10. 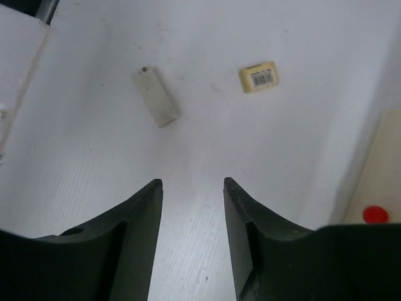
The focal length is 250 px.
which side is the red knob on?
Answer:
right
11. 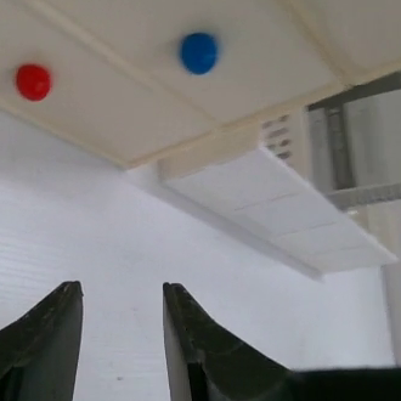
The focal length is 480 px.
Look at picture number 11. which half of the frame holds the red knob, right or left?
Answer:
left
